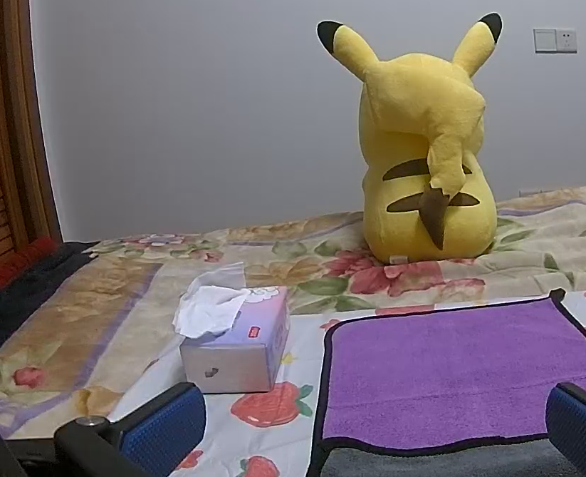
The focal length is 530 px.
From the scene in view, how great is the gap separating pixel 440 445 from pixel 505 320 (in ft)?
0.832

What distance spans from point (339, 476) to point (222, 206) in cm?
163.6

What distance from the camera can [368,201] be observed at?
3.024ft

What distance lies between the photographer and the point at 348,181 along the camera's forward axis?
1856mm

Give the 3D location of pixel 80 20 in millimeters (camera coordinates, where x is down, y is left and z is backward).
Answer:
(-819, 833, -1780)

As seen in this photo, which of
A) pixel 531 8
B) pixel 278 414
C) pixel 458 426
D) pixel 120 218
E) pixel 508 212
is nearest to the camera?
pixel 458 426

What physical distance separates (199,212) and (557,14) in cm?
149.4

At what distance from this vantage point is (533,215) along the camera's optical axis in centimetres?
99.6

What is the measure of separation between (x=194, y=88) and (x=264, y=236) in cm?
92.0

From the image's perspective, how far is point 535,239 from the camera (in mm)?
887

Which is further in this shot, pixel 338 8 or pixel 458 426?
pixel 338 8

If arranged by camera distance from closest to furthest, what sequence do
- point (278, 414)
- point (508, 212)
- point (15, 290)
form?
1. point (278, 414)
2. point (15, 290)
3. point (508, 212)

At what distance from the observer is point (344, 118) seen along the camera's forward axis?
1.798 metres

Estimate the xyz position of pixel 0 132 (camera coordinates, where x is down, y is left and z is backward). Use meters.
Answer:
(-0.204, 0.567, -0.891)

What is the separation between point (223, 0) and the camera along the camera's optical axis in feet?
5.647

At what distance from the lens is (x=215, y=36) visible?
1757mm

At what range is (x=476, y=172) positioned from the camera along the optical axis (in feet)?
2.916

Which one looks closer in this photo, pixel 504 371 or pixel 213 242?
pixel 504 371

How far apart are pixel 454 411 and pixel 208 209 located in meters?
1.592

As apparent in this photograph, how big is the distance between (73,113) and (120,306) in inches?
53.77

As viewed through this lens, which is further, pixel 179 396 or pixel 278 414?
pixel 278 414

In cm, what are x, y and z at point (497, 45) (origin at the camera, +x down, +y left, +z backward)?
(-68.8, -69.4, -167.8)

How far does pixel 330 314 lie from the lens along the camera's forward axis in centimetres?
72.9
